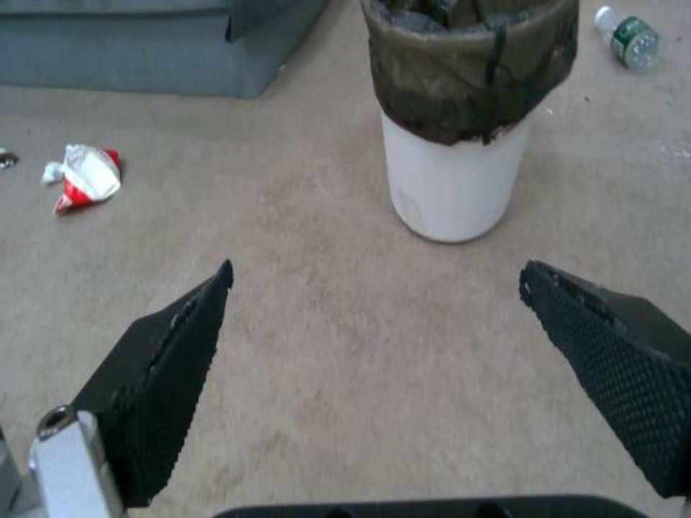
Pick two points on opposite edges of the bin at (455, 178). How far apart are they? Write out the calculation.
Actual span ≈ 19.6 cm
Edges: (387, 177), (516, 179)
Span in pixels = √((516 − 387)² + (179 − 177)²) = 129 px
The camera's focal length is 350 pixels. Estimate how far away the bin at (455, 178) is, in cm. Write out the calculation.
Distance from the camera = focal length × actual span / span in pixels = 350 × 19.6 / 129 = 53.2 cm
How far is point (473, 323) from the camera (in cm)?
49.1
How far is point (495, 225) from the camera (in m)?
0.584
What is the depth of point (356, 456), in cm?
42.1
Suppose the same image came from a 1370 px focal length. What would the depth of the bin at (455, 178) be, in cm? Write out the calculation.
Distance from the camera = focal length × actual span / span in pixels = 1370 × 19.6 / 129 = 208.2 cm
